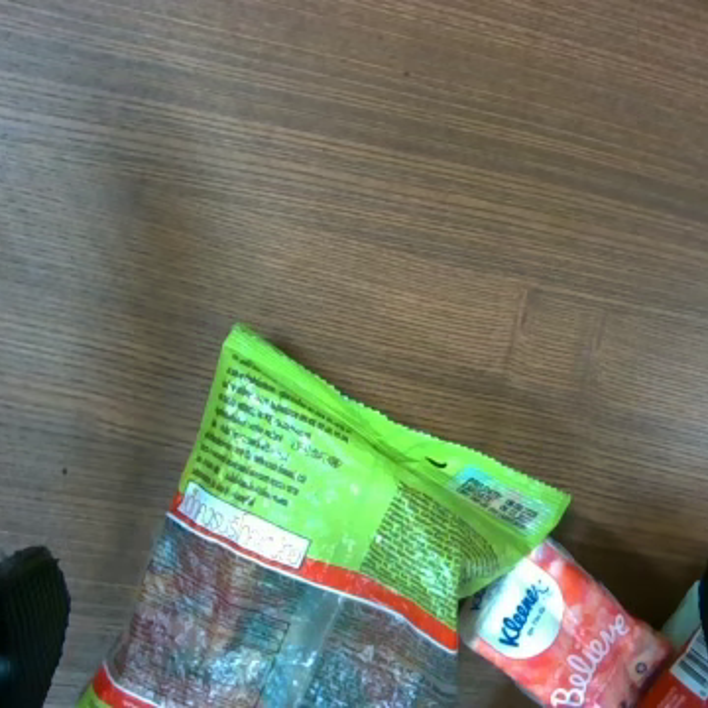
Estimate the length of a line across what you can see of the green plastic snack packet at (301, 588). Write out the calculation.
Physical size ≈ 11.4 cm
Opposite edges: (168, 519), (453, 667)
Size in pixels = √((453 − 168)² + (667 − 519)²) = 321 px
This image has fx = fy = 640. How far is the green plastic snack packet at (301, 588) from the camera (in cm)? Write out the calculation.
Depth = focal length × physical size ÷ size in pixels = 640 × 11.4 ÷ 321 = 22.7 cm
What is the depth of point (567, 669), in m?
0.242
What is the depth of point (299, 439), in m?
0.223
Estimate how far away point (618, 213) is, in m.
0.284
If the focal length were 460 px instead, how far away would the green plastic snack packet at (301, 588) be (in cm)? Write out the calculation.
Depth = focal length × physical size ÷ size in pixels = 460 × 11.4 ÷ 321 = 16.3 cm
